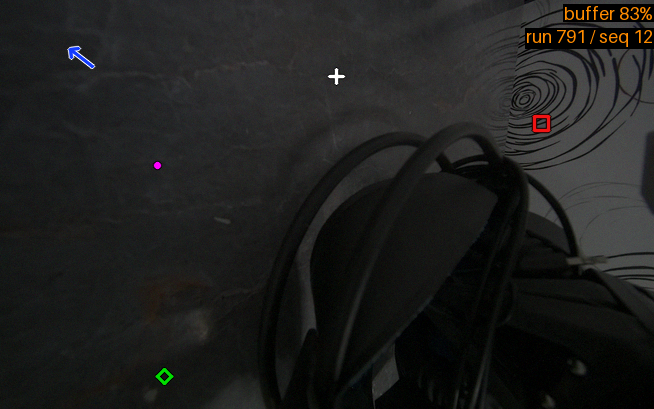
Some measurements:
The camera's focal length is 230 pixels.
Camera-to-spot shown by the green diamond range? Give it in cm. 7.1
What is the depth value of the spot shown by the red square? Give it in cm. 51.0
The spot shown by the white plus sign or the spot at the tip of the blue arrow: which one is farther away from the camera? spot shown by the white plus sign
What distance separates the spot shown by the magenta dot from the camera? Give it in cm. 6.4
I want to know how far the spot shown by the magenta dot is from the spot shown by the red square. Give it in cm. 71.4
